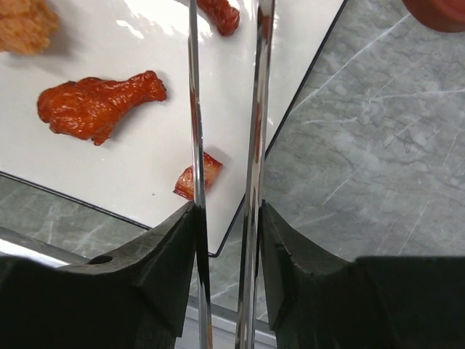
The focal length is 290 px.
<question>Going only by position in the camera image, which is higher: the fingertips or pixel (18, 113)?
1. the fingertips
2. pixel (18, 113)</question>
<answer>2</answer>
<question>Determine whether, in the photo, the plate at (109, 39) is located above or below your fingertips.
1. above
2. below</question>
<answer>1</answer>
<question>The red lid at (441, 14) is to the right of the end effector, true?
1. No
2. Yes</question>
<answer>2</answer>
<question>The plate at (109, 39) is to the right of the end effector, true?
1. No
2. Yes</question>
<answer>1</answer>
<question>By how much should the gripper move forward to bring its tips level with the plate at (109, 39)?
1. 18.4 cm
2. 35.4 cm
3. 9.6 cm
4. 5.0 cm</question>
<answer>3</answer>
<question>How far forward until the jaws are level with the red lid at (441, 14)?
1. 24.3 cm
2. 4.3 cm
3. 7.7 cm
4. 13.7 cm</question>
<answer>4</answer>
